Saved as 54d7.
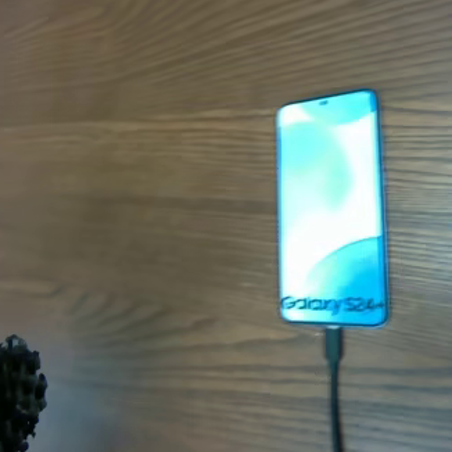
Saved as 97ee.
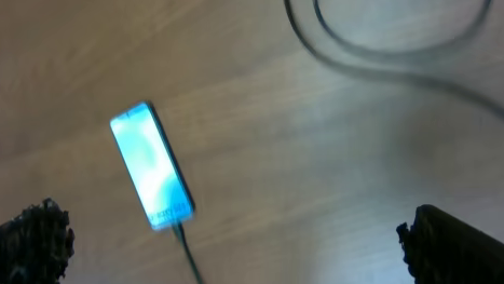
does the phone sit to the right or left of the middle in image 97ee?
Left.
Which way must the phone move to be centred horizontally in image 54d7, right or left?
Left.
